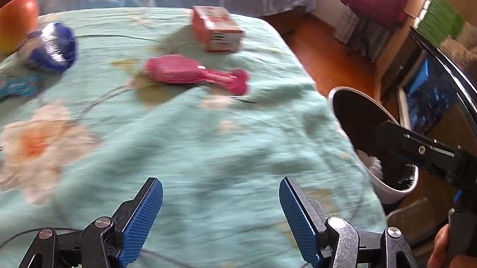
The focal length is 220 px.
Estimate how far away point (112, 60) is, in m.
0.214
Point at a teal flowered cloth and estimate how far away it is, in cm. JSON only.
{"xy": [194, 157], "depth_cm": 15.6}
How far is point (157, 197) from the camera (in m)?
0.109
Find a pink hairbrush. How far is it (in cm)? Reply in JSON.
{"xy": [194, 74], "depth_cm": 20.4}
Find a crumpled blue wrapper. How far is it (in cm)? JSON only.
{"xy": [52, 46], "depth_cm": 15.9}
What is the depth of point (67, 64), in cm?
18.3
